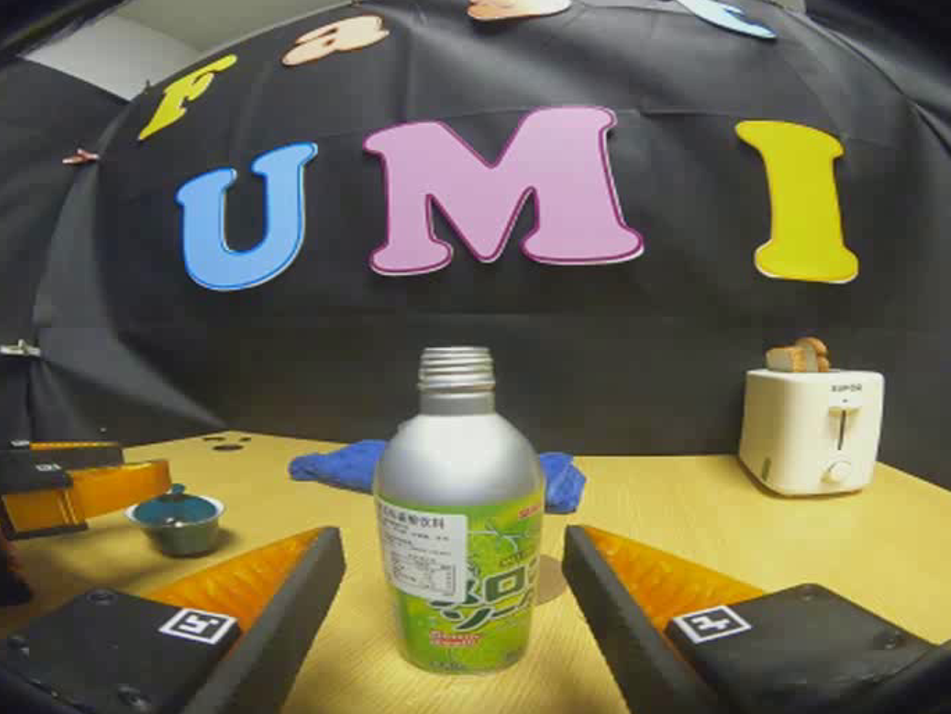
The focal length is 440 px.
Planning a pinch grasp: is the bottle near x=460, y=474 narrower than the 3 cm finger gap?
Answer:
no
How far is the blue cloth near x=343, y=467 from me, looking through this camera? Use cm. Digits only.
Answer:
51.6
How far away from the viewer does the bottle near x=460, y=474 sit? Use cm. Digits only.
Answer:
14.8
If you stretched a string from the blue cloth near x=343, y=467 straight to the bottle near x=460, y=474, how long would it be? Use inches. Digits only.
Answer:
15.9
